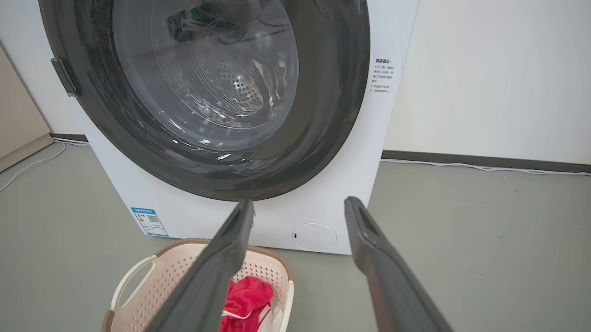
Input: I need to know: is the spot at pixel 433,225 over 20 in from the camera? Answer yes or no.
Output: yes
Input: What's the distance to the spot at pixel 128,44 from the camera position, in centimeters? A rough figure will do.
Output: 40 cm
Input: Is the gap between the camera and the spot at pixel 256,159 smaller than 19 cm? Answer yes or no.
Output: no
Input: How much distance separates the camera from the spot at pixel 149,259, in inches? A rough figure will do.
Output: 20 in
